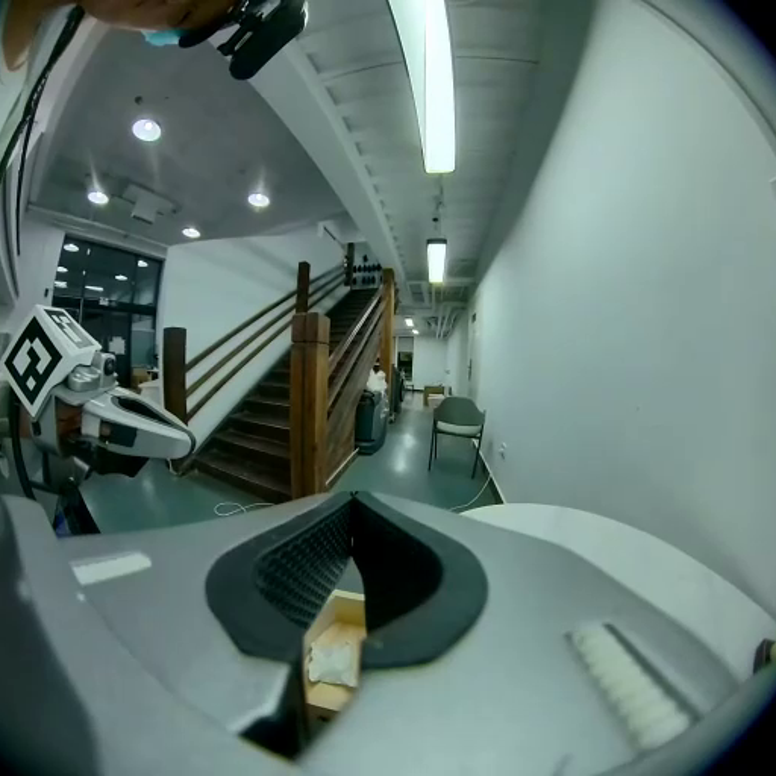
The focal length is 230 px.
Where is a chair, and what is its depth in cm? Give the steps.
Pixel: (452, 425)
Endpoints: (431, 432), (481, 439)
Apparent size = √((481 − 431)² + (439 − 432)²) = 50 px
Actual size ≈ 46.4 cm
Depth = focal length × actual size / apparent size = 230 × 46.4 / 50 = 213.4 cm
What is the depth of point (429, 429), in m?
3.35
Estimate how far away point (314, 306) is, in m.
3.54
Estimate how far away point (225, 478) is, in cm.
157.1
